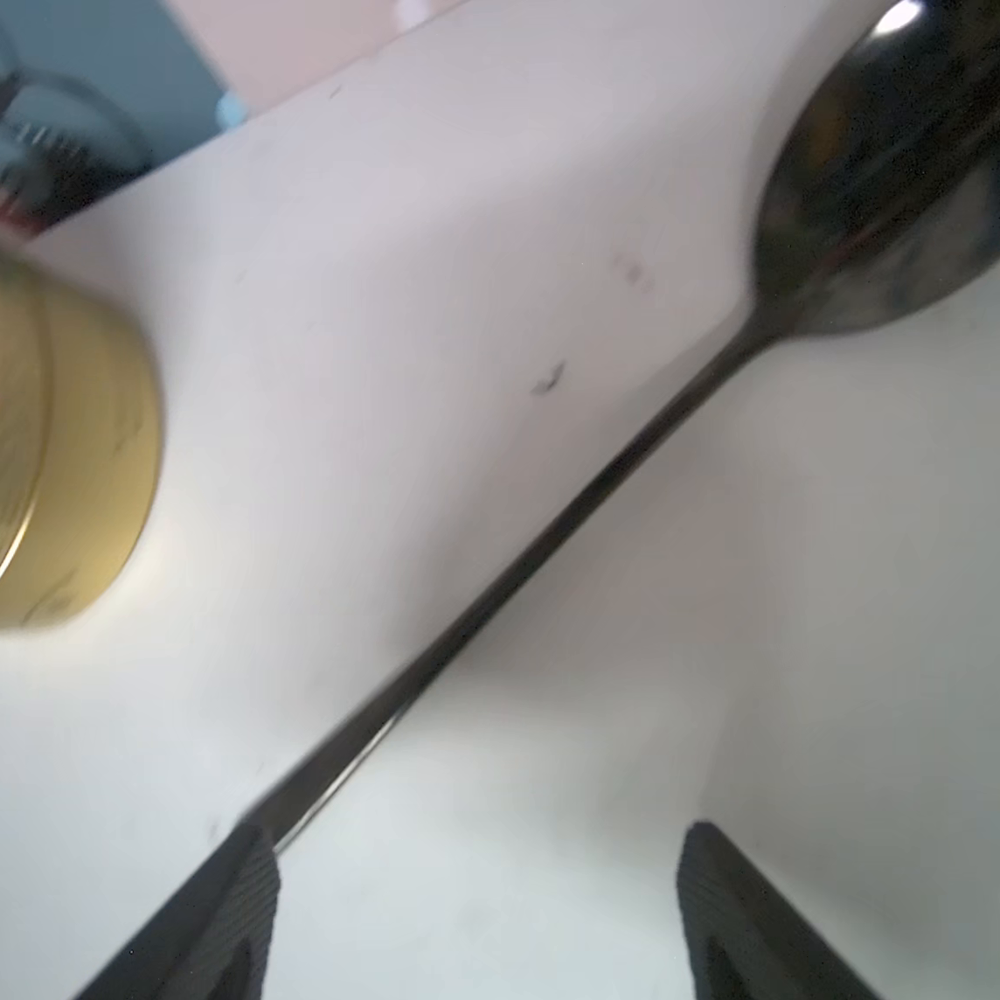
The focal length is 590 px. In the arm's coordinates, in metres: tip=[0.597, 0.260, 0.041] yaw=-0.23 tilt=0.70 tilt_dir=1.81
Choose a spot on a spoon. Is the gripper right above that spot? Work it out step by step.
Spoon: pixel (965, 111)
Where the gripper would land: (519, 810)
Offset right in the picture ≈ 0.077 m
Offset up in the picture ≈ 0.107 m
Picture right, in the arm's axes = (cos(yaw), sin(yaw)) = (cos(-0.23), sin(-0.23)) = (0.974, -0.228)
Picture up, in the arm's axes = (-sin(yaw), cos(yaw)) = (0.228, 0.974)
Move = offset right · picture right + offset up · picture up = 0.077 · (0.974, -0.228) + 0.107 · (0.228, 0.974) = (0.099, 0.087) m
Goal = tip + move = (0.597, 0.260) + (0.099, 0.087) = (0.696, 0.347) m
Distance to move = √(0.099² + 0.087²) = 0.132 m
Lined up (within 0.02 m)? 0.132 ≥ 0.02, so no
